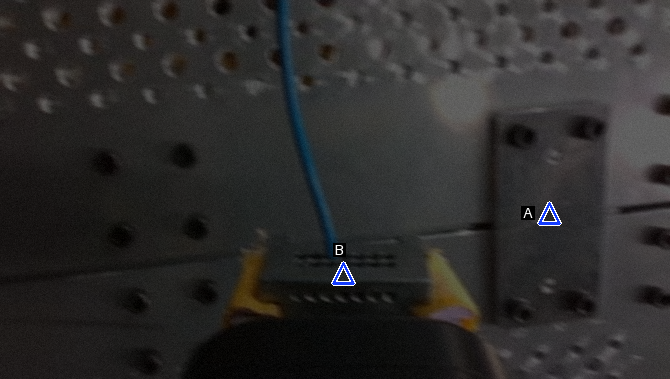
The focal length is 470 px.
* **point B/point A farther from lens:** point A
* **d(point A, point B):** 0.138 m
